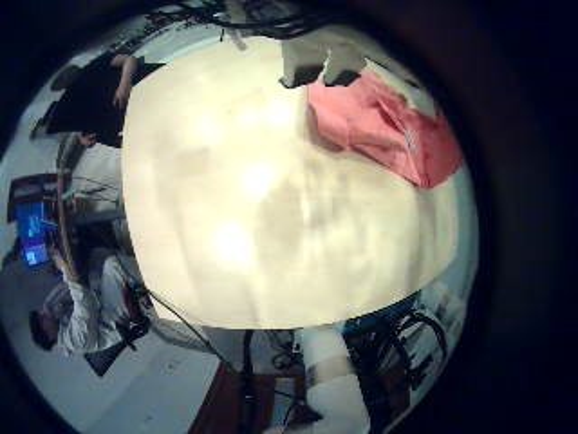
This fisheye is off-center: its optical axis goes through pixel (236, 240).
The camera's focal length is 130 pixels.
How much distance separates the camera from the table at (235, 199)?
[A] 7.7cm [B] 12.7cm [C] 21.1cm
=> C
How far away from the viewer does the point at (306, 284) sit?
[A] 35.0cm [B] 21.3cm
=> B
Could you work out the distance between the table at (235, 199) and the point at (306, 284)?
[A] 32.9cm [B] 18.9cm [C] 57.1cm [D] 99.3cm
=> B
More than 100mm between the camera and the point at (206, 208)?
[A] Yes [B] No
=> A
